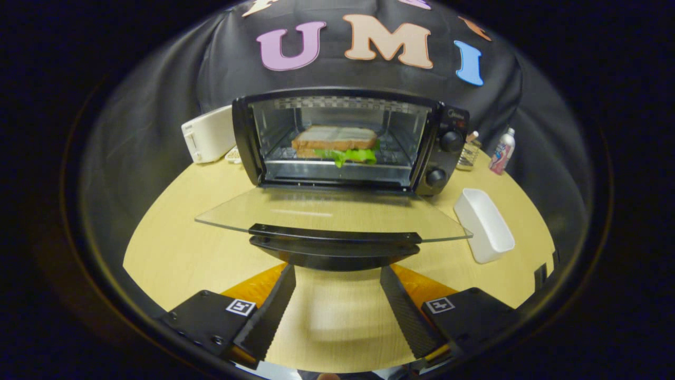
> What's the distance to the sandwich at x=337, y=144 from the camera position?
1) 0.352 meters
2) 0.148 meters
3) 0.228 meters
3
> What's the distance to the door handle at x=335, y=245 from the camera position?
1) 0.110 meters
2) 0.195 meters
1
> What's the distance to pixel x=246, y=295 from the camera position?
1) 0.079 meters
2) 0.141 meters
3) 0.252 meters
1
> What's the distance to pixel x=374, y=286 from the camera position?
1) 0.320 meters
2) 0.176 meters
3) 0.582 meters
2
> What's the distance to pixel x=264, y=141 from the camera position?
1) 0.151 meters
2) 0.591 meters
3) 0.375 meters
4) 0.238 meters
4
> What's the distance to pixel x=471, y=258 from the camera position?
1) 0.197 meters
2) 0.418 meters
1
